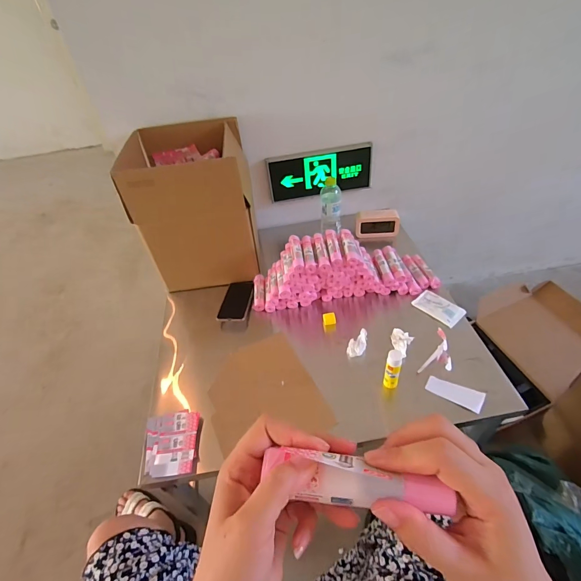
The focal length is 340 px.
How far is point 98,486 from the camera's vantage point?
3.869 feet

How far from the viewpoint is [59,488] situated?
45.54 inches

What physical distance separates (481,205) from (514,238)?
0.306 m

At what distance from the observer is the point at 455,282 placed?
1737 millimetres

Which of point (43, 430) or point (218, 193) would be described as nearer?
point (218, 193)

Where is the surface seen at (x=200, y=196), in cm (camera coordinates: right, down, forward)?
(-22.3, -23.3, 84.7)

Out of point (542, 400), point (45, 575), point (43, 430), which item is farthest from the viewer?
point (43, 430)

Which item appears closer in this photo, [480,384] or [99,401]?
[480,384]

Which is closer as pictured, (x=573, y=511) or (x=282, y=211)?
(x=573, y=511)

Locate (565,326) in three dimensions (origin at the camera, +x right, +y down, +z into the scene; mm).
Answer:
(1091, 142, 1357)

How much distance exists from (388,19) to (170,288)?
1173mm

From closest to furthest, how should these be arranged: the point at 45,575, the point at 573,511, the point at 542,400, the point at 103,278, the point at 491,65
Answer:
the point at 573,511 < the point at 45,575 < the point at 542,400 < the point at 491,65 < the point at 103,278

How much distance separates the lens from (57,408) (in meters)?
1.396

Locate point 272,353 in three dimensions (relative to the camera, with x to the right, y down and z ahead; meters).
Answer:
(-0.046, 0.160, 0.867)

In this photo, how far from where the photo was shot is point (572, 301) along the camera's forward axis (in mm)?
1365

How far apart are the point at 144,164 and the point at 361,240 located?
0.739 metres

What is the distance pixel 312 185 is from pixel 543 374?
1.160 m

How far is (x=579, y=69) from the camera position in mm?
1611

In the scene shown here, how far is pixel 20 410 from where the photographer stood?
1.411m

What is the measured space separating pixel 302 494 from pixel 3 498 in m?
1.438

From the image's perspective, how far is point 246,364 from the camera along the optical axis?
0.845m

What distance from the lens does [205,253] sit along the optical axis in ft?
3.191

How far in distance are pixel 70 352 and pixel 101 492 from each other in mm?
703
